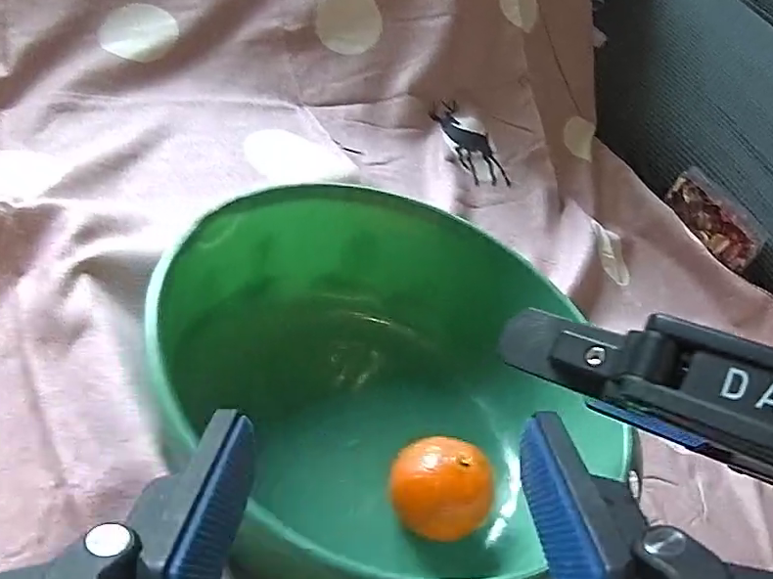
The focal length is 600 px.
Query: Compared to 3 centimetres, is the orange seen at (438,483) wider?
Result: yep
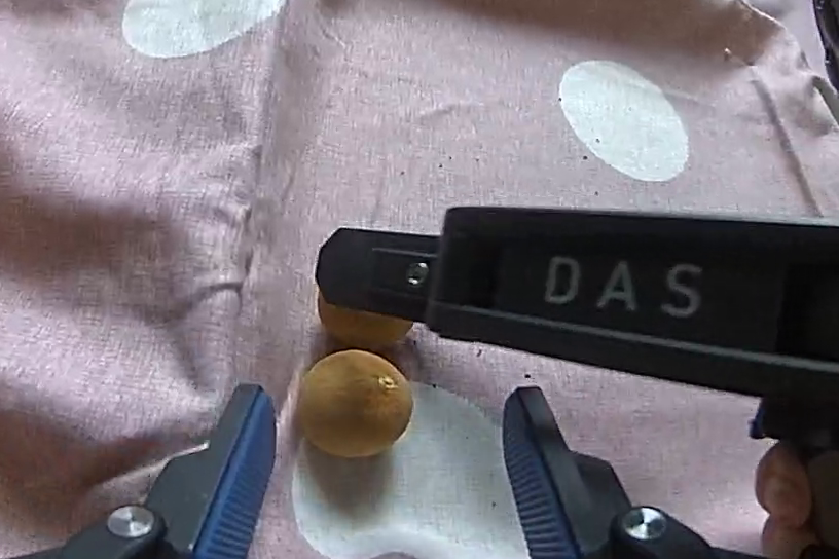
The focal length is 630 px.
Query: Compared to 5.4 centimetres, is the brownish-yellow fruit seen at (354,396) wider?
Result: nope
